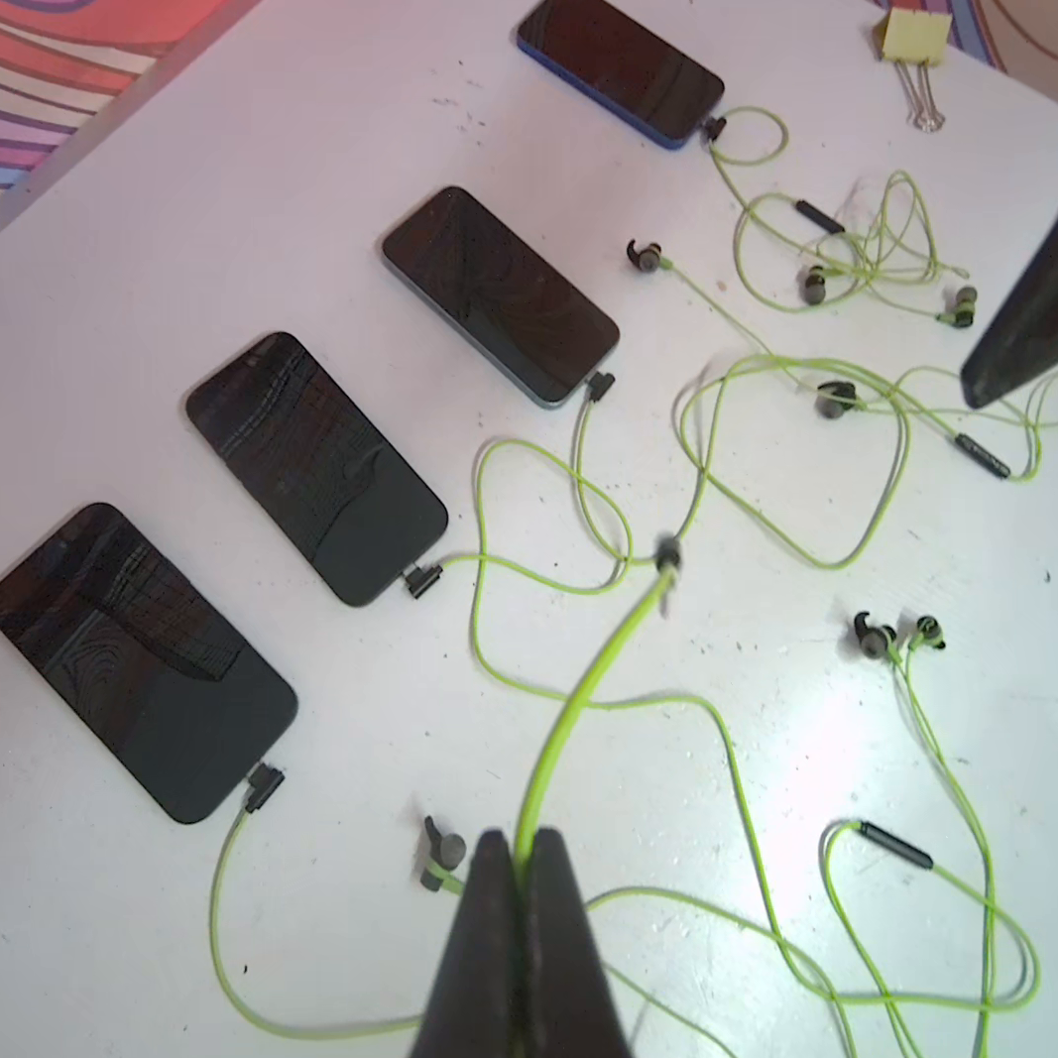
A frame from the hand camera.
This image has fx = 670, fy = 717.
Question: How far would I have to move to get from the black phone seen at 477,274 to the blue-edged phone seen at 582,39 in a straight line? Roughly is fine.
Answer: 8 inches.

Question: I'm wondering whether the black phone seen at 477,274 is less wide than 1 inch. (Y/N)
Answer: N.

Question: The black phone seen at 477,274 length? Roughly is fine.
Answer: 6 inches.

Question: When you look at this photo, can you tell me which of the two, the black phone seen at 477,274 or the blue-edged phone seen at 582,39, is positioned farther away from the camera that took it?
Answer: The blue-edged phone.

